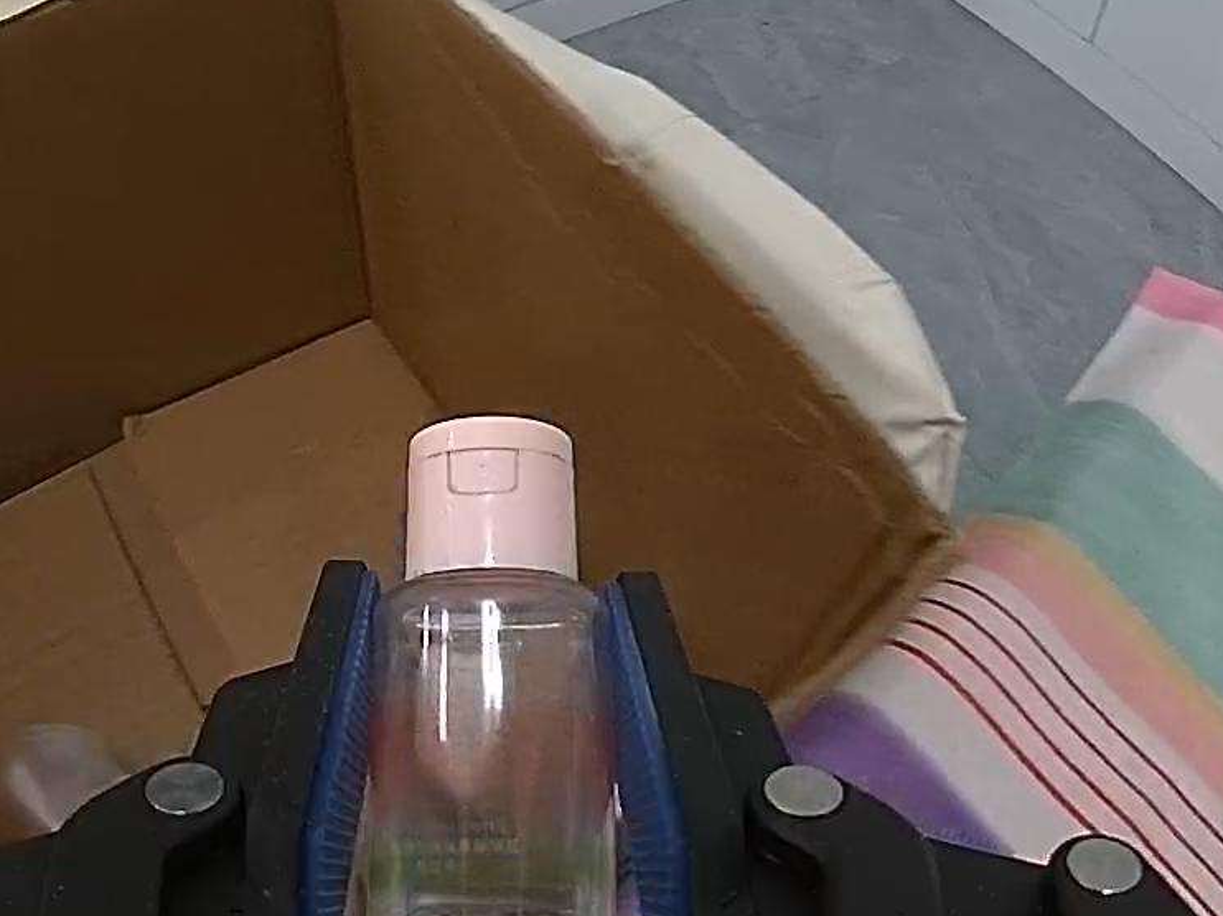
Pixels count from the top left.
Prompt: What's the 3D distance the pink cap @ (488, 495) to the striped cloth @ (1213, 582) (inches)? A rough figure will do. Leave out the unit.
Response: 15

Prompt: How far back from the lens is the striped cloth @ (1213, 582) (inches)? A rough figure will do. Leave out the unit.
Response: 13

